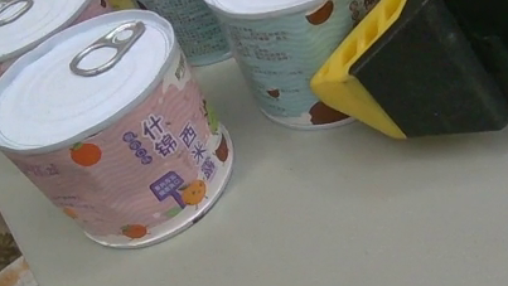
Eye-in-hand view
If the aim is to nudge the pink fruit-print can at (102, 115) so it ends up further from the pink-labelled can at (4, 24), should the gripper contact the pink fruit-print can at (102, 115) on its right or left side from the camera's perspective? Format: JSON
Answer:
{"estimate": "left"}
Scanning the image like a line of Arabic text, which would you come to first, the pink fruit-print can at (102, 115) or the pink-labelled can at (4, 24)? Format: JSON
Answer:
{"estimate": "the pink fruit-print can"}
